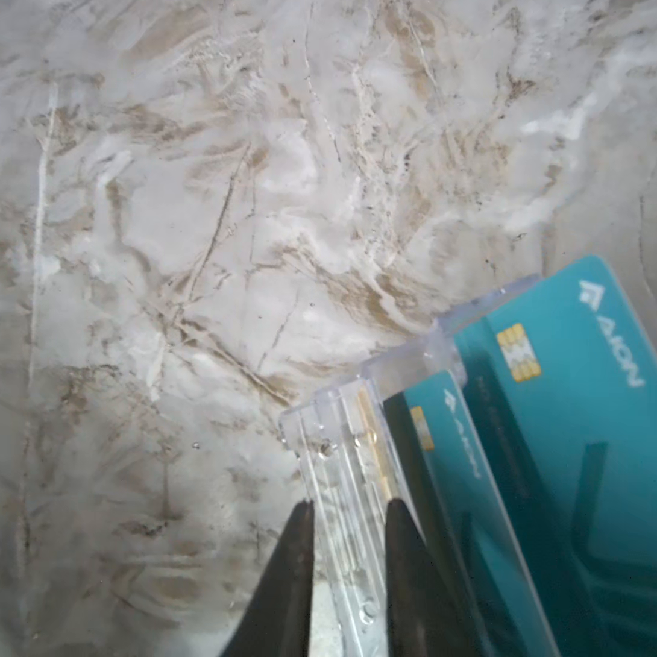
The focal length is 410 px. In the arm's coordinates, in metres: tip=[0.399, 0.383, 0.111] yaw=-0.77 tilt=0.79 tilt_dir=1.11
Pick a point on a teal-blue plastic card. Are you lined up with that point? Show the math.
Teal-blue plastic card: at (645, 565)
Where the gripper would land if lowered vertically: (406, 473)
Offset right in the image: about 0.057 m
Offset up in the image: about -0.001 m
Image right, in the arm's axes = (cos(yaw), sin(yaw)) = (cos(-0.77), sin(-0.77)) = (0.718, -0.696)
Image up, in the arm's axes = (-sin(yaw), cos(yaw)) = (0.696, 0.718)
Move = offset right * image right + offset up * image up = 0.057 * (0.718, -0.696) + (-0.001) * (0.696, 0.718) = (0.040, -0.040) m
Goal = tip + move = (0.399, 0.383) + (0.040, -0.040) = (0.439, 0.343) m
Length of the move = sqrt(0.040^2 + (-0.040)^2) = 0.057 m
Lined up (within 0.02 m)? 0.057 >= 0.02, so no
